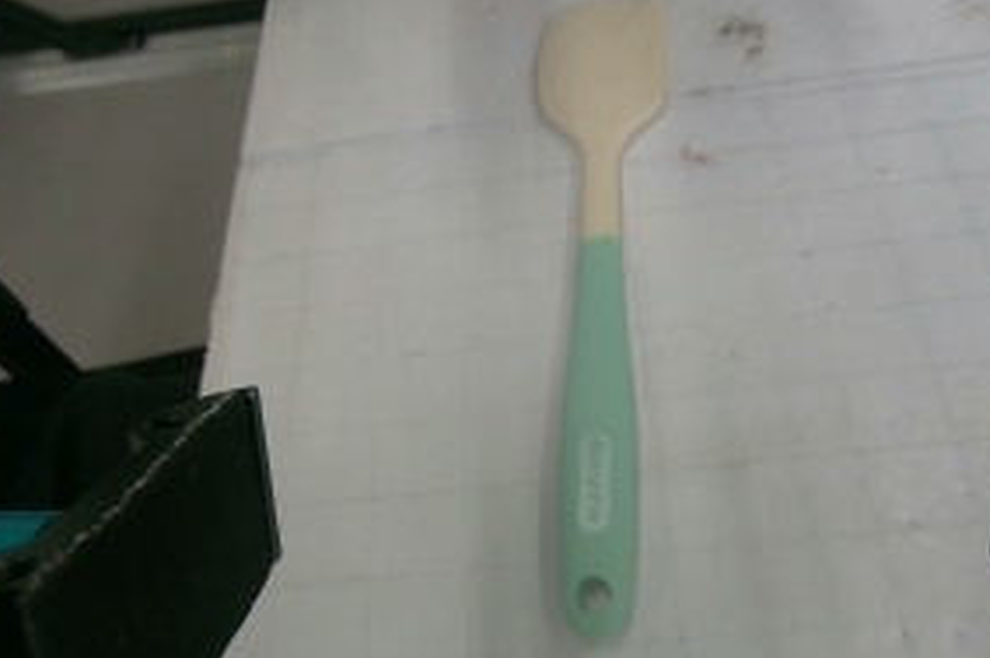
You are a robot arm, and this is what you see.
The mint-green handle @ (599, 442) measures 0.017 meters across.
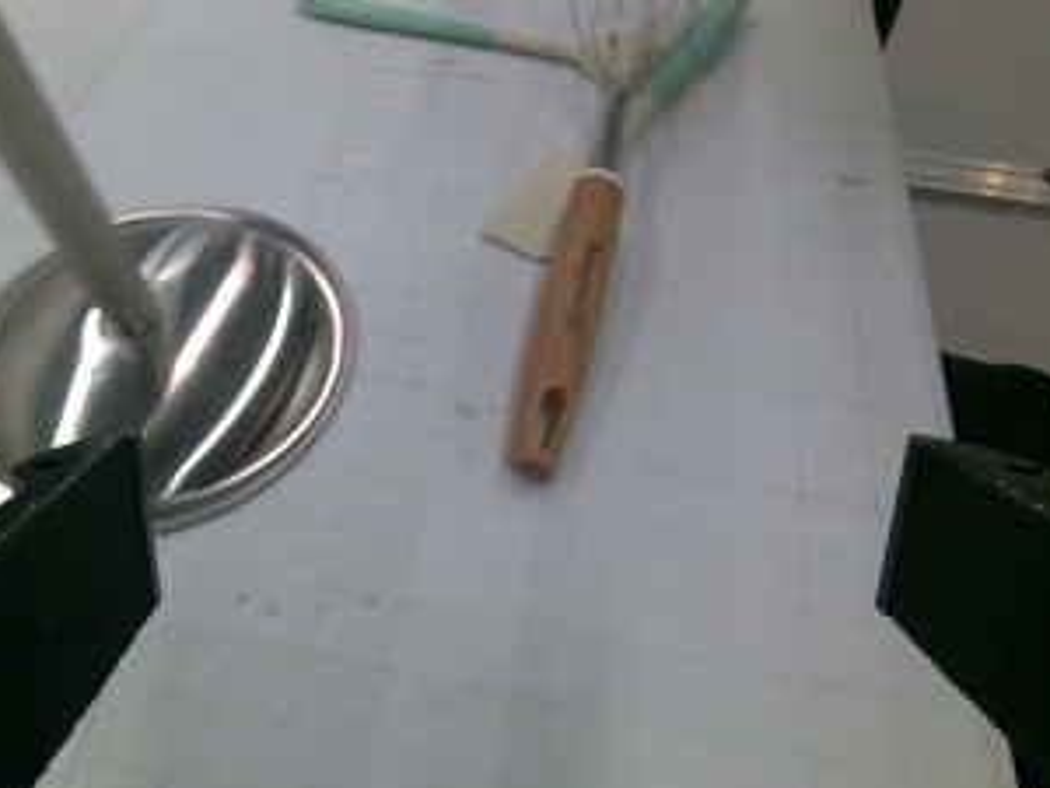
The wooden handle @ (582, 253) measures 0.021 meters across.
